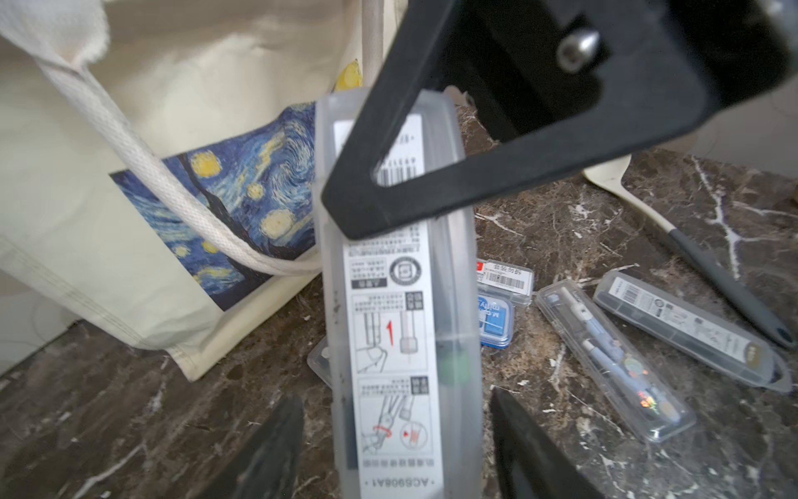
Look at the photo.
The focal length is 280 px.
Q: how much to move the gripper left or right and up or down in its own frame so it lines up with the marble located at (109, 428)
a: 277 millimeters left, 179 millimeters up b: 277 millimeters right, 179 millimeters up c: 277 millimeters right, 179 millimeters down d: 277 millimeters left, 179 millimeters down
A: d
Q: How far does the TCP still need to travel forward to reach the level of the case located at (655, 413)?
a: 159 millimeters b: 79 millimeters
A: b
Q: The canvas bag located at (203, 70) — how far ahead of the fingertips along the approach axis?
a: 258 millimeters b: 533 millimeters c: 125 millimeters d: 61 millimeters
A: c
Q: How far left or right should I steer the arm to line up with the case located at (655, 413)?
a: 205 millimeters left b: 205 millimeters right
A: b
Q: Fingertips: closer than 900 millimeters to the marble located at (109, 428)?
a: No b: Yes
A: b
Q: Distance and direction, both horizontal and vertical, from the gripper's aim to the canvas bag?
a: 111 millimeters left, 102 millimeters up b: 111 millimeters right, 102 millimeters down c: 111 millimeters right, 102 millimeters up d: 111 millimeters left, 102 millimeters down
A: a
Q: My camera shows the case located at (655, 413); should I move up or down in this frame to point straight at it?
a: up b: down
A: b
